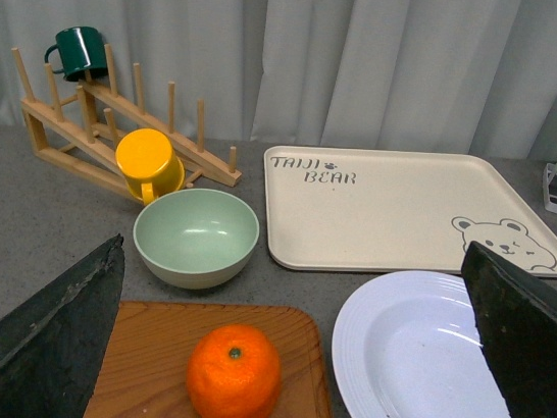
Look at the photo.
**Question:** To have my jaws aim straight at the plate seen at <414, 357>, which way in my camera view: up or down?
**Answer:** down

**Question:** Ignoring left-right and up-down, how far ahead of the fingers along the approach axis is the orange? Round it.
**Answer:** ~10 cm

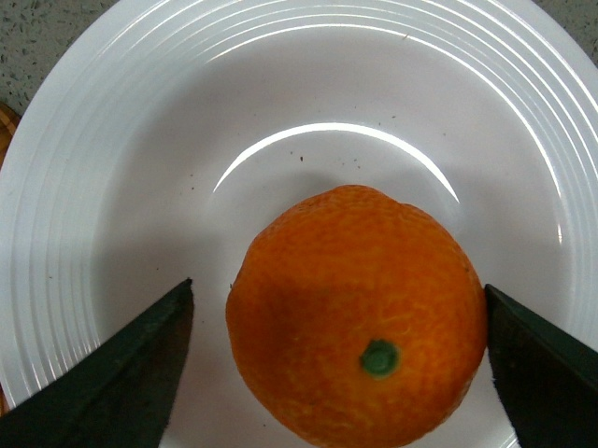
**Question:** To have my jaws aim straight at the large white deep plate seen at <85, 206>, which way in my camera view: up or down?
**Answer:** up

